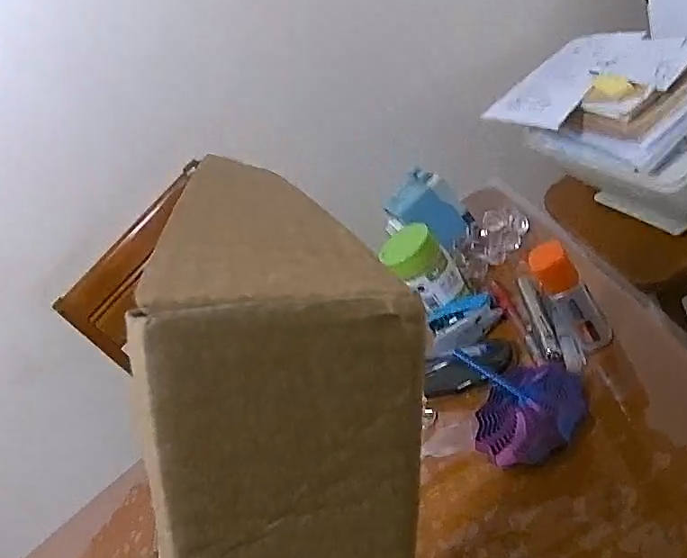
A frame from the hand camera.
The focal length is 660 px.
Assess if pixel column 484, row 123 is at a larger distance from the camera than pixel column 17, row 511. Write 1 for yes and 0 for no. 0
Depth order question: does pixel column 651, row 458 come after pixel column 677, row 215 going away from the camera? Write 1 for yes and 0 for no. 0
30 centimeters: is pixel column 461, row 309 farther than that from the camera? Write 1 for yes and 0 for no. 1
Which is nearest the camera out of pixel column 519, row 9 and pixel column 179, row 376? Pixel column 179, row 376
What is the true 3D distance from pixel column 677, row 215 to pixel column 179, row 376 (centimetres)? Around 96 centimeters
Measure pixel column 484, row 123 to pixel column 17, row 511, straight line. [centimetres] Around 138 centimeters
